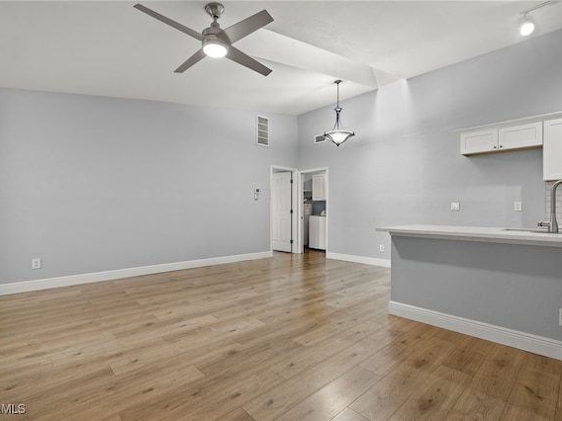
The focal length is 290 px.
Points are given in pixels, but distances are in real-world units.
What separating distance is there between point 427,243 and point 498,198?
7.10 feet

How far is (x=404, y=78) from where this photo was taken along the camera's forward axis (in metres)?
5.31

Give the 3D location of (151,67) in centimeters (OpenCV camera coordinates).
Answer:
(-179, -198, 397)

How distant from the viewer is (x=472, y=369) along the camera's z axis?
2.15 meters

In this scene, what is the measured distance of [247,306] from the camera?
3.48 m

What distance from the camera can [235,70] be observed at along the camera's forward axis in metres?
4.25

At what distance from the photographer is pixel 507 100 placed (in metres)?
4.23

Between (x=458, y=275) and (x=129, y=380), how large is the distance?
114 inches

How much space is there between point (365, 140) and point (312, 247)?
3.39 meters

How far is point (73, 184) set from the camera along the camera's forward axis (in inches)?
177

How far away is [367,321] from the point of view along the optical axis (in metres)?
3.03

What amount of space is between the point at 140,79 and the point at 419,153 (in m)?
4.73

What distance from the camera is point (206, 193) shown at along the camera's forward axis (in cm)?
589

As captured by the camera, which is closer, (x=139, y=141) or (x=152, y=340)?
(x=152, y=340)

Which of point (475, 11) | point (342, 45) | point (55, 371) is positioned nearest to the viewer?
point (55, 371)

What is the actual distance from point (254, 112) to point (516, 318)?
5.77 meters

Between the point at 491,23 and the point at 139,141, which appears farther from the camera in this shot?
the point at 139,141

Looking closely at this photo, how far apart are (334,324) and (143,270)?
3.69m

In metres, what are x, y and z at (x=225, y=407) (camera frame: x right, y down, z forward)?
(-0.34, 1.18, 1.72)

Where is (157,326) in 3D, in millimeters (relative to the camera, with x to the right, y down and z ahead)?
(-1260, 1185, 2924)

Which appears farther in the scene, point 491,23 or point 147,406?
point 491,23

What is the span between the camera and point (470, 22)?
352 cm

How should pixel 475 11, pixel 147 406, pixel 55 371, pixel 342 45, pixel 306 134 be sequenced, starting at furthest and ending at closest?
pixel 306 134
pixel 342 45
pixel 475 11
pixel 55 371
pixel 147 406
